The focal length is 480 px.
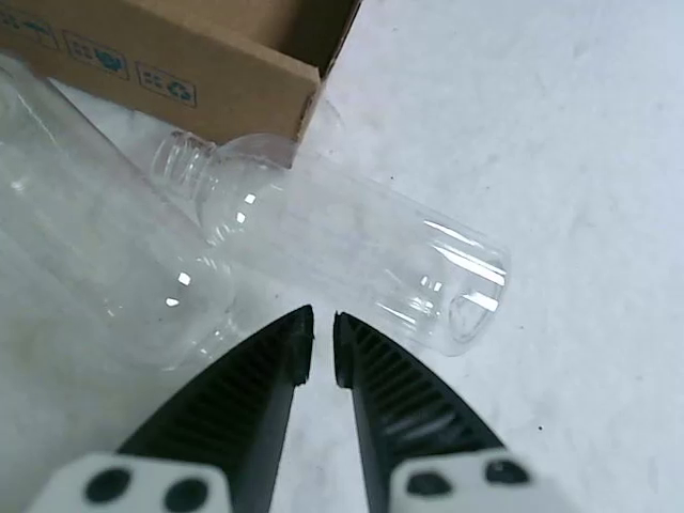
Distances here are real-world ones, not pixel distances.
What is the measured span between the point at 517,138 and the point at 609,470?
5.61 inches

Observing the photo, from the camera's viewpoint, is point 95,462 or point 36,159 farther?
point 36,159

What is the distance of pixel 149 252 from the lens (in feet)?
0.54

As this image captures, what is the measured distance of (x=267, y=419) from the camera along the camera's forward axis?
9.6cm

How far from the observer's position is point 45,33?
152 mm

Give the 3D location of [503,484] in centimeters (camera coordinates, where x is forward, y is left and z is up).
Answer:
(7.3, -2.3, -3.5)

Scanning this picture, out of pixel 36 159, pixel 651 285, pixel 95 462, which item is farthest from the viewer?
pixel 651 285

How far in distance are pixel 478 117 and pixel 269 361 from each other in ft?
0.52

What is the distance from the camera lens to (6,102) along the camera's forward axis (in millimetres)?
167

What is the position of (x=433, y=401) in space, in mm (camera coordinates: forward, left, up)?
(96, -16, -29)

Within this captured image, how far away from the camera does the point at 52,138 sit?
16.9cm

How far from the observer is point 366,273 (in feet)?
0.59

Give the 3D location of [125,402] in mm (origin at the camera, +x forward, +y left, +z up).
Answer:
(149, 70, -45)

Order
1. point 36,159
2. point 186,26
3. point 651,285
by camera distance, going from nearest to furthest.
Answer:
1. point 186,26
2. point 36,159
3. point 651,285

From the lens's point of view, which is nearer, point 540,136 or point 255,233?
point 255,233

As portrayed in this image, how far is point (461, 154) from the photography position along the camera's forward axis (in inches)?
8.22

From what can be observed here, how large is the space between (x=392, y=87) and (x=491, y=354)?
0.391ft

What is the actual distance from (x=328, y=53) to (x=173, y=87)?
0.232 ft

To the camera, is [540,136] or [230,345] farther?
[540,136]

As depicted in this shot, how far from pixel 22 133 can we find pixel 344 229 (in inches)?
4.58

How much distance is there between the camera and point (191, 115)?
17.2 cm

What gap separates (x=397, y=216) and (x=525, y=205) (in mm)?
61

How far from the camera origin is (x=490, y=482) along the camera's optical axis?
2.89 inches
